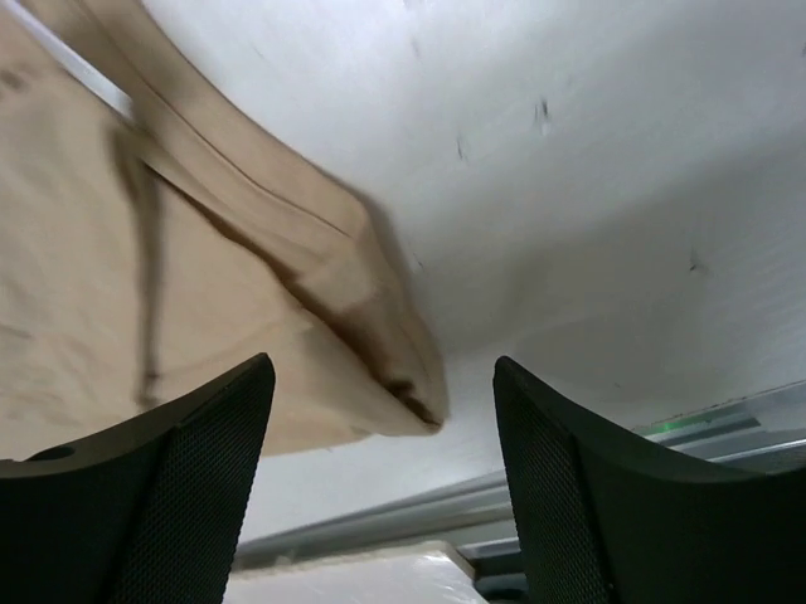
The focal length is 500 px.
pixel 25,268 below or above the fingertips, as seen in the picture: Above.
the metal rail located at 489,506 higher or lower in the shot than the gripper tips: Lower.
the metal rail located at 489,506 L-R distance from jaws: Right by 4 cm.
